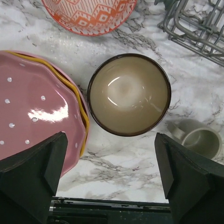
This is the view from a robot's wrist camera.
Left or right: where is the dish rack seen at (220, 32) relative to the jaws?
right

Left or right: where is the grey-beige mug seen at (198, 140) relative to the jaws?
right

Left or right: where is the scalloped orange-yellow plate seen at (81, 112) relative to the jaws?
left

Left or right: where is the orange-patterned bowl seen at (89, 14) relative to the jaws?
left

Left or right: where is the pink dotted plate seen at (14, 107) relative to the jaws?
left

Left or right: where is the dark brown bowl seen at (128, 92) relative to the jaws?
right

